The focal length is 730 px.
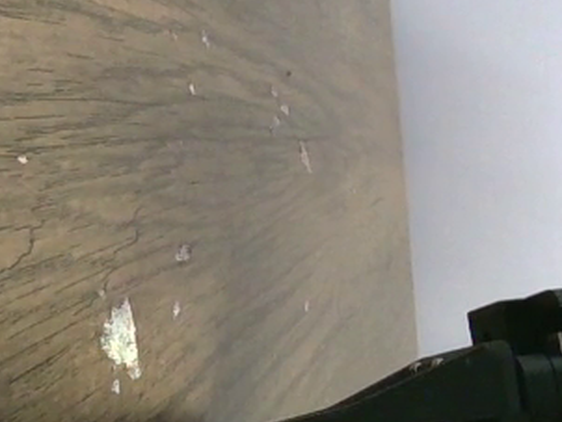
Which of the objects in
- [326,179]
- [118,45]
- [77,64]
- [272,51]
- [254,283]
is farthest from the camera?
[326,179]

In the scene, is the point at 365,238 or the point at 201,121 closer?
the point at 201,121

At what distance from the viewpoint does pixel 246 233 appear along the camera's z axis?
262mm

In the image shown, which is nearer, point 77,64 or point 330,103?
point 77,64

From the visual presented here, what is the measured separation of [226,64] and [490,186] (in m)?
0.57

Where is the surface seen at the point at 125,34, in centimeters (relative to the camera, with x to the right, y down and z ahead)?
(-3.9, -4.4, 18.3)

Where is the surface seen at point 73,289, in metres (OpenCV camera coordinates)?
(-0.043, 0.016, 0.149)

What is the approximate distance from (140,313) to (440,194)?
64.4 cm

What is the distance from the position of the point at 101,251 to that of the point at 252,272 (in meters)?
0.11

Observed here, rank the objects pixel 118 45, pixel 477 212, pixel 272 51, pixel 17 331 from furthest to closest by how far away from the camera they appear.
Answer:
pixel 477 212 > pixel 272 51 > pixel 118 45 > pixel 17 331

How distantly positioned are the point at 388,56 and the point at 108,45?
0.55 metres

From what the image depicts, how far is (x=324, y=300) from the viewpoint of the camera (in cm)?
37.5

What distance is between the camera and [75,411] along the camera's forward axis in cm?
14.4

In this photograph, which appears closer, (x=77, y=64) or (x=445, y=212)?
(x=77, y=64)

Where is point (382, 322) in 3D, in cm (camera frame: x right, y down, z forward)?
(7.4, 8.3, 54.7)

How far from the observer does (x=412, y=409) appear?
20.6 centimetres

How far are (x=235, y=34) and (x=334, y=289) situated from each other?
17.2 centimetres

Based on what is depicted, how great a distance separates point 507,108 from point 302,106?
1.507 feet

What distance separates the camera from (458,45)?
768 millimetres

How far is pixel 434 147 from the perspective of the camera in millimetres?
784

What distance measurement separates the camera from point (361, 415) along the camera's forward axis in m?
0.21

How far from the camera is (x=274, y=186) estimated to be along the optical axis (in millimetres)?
303

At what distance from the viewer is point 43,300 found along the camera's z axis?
138mm
